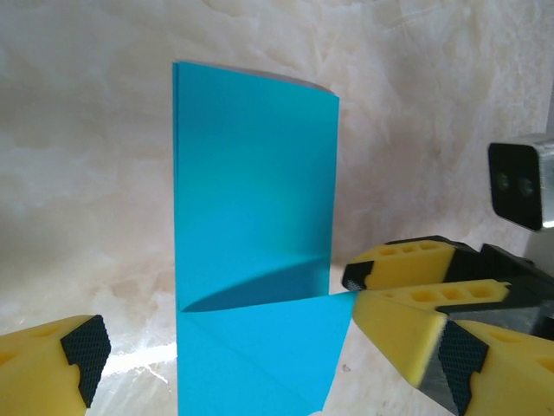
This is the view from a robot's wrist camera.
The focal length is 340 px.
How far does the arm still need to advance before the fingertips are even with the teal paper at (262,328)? 2.5 inches.
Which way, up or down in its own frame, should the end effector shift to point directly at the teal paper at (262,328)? You'd move down.
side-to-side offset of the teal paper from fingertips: Roughly 0.2 inches left for the teal paper.
